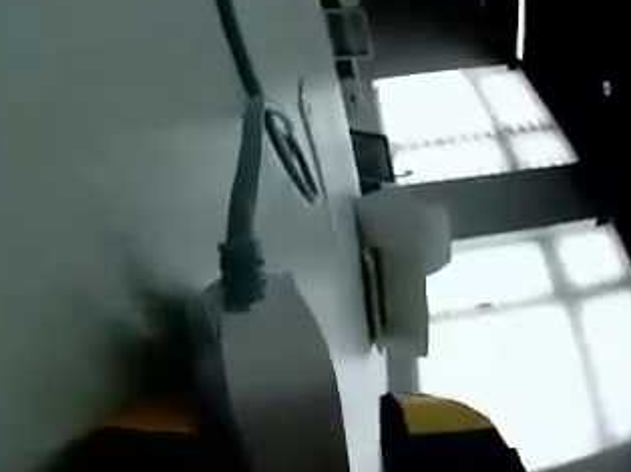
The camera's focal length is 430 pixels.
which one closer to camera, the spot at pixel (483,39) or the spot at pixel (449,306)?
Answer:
spot at pixel (449,306)
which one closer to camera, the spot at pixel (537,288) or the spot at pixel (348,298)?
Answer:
spot at pixel (348,298)
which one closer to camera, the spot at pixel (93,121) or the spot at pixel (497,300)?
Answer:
spot at pixel (93,121)
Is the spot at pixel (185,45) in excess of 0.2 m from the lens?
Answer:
no
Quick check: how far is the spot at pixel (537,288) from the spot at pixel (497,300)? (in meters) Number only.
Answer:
0.3
